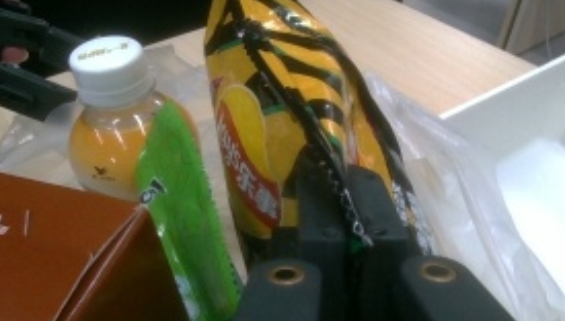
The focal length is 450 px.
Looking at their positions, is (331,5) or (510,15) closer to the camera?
(331,5)

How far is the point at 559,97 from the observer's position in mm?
358

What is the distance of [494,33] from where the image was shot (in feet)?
6.113

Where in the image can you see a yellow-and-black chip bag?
[272, 112]

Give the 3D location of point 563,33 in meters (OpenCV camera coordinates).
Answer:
(1.174, -0.527, 1.830)

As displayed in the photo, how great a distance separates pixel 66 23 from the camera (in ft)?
3.936

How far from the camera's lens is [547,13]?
163.1cm

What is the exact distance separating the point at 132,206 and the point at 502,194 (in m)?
0.312

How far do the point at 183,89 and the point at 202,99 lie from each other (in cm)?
2.8

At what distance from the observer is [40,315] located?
0.242 feet

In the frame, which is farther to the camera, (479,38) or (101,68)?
(479,38)

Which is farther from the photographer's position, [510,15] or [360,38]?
[510,15]

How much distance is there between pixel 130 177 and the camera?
198 millimetres

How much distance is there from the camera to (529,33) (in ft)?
5.453

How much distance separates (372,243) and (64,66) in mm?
299

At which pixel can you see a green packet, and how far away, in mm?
(179, 225), 157 mm

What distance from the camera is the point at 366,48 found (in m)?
0.520

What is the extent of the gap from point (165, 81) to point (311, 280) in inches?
17.25

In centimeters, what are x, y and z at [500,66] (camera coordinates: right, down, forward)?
(23.9, -10.2, 48.4)
